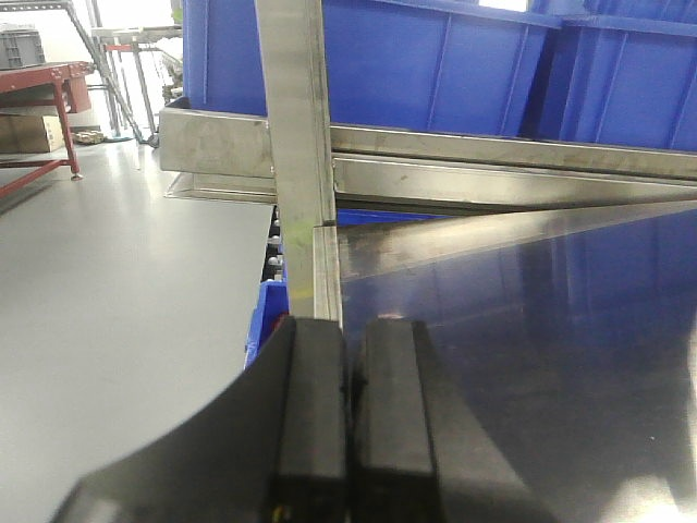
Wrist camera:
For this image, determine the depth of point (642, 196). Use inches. 24.9 inches
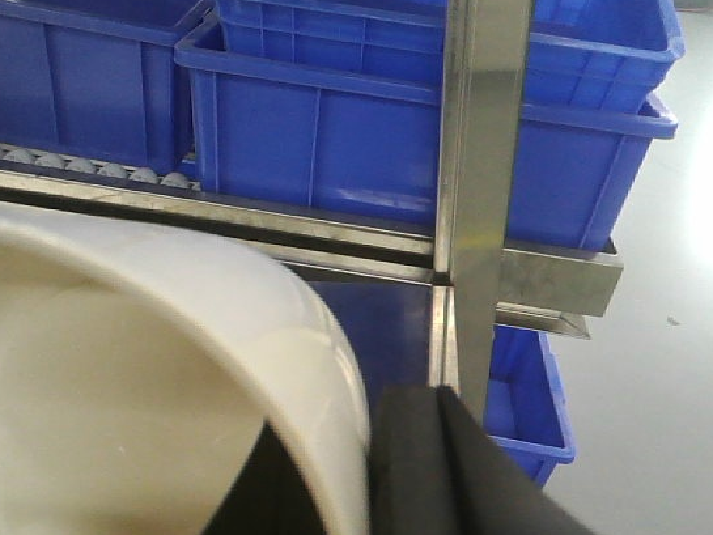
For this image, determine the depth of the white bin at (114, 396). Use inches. 6.4 inches
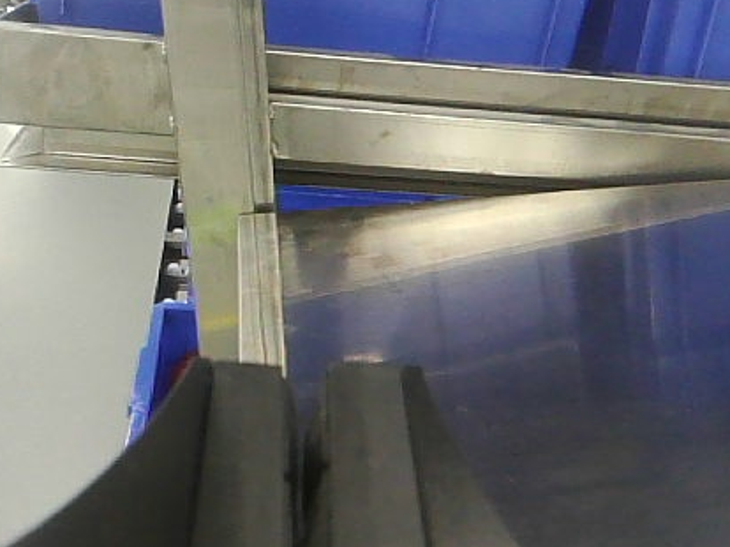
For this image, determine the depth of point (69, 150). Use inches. 24.5 inches
